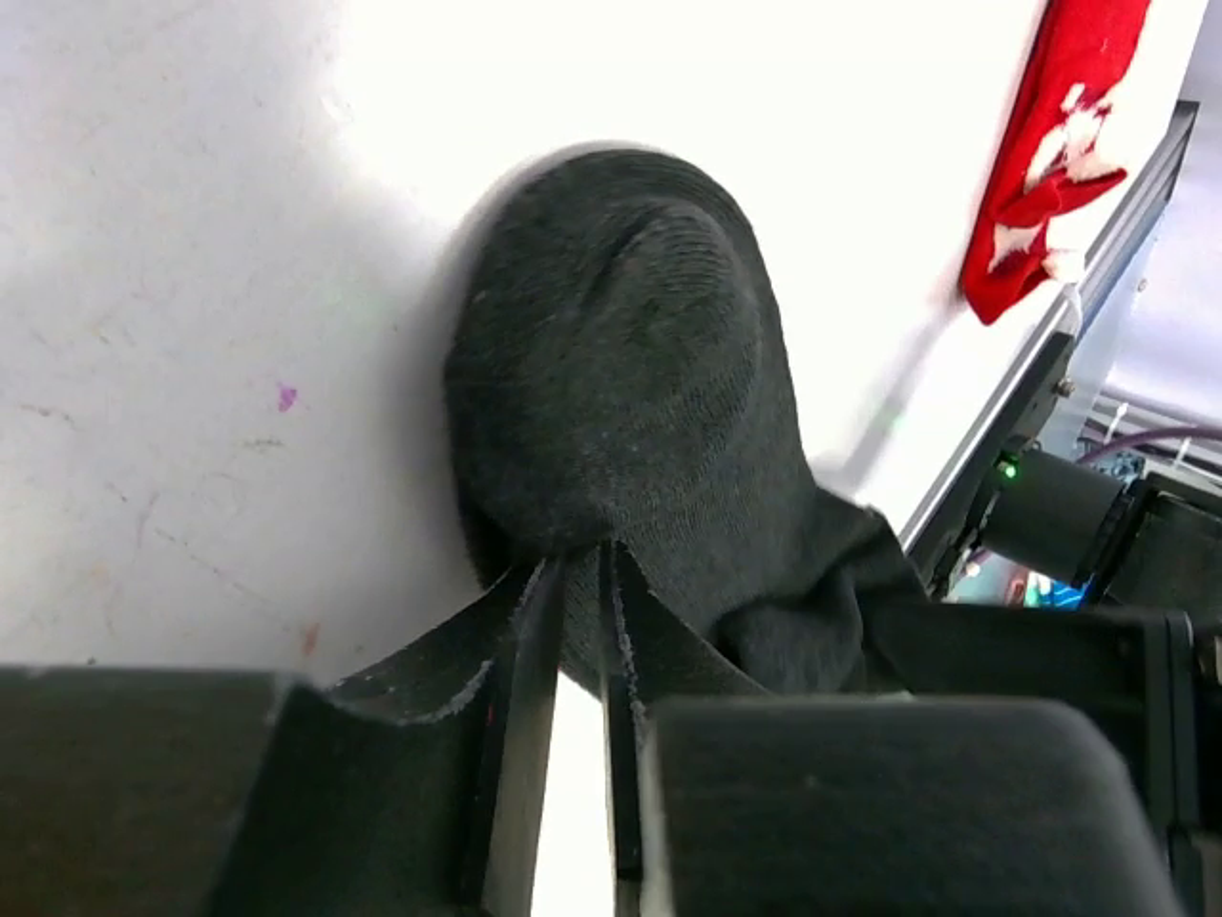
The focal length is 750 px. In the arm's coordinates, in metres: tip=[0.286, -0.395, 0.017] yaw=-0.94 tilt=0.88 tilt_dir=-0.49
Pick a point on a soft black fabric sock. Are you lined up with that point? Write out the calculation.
Soft black fabric sock: pixel (621, 409)
Spot straight below the gripper: (578, 552)
Offset right in the image: about 0.008 m
Offset up in the image: about 0.030 m
Image right, in the arm's axes = (cos(yaw), sin(yaw)) = (cos(-0.94), sin(-0.94)) = (0.590, -0.808)
Image up, in the arm's axes = (-sin(yaw), cos(yaw)) = (0.808, 0.590)
Move = offset right * image right + offset up * image up = 0.008 * (0.590, -0.808) + 0.030 * (0.808, 0.590) = (0.029, 0.011) m
New position = tip + move = (0.286, -0.395) + (0.029, 0.011) = (0.315, -0.384) m
Length of the move = sqrt(0.029^2 + 0.011^2) = 0.031 m
Lined up (within 0.02 m)? 0.031 >= 0.02, so no
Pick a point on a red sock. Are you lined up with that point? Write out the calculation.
Red sock: pixel (1051, 172)
Spot straight below the gripper: (578, 552)
Offset right in the image: about 0.234 m
Offset up in the image: about 0.046 m
Image right, in the arm's axes = (cos(yaw), sin(yaw)) = (cos(-0.94), sin(-0.94)) = (0.590, -0.808)
Image up, in the arm's axes = (-sin(yaw), cos(yaw)) = (0.808, 0.590)
Move = offset right * image right + offset up * image up = 0.234 * (0.590, -0.808) + 0.046 * (0.808, 0.590) = (0.175, -0.162) m
New position = tip + move = (0.286, -0.395) + (0.175, -0.162) = (0.461, -0.557) m
Length of the move = sqrt(0.175^2 + (-0.162)^2) = 0.238 m
Lined up (within 0.02 m)? 0.238 >= 0.02, so no
